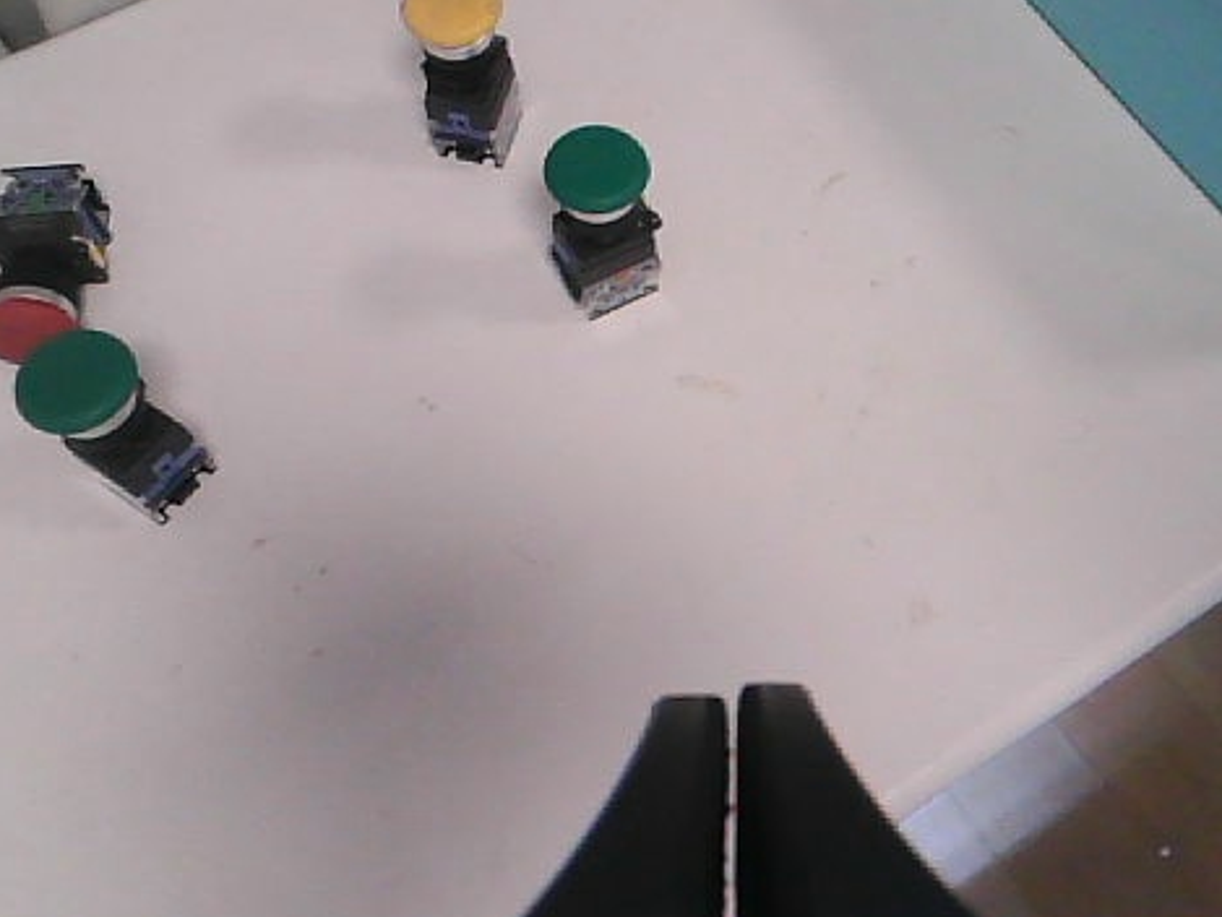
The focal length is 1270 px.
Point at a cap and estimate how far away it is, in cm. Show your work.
Pixel: (449, 9)
Edge pixels: (402, 9), (501, 9)
Size in the image = 501 − 402 = 99 px
Real size ≈ 3.6 cm
Depth = focal length × real size ÷ size in the image = 1270 × 3.6 ÷ 99 = 46.2 cm
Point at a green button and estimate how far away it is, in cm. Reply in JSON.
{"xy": [79, 379], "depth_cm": 41.4}
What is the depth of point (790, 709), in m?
0.109
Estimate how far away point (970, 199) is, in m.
0.547
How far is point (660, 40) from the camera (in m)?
0.579
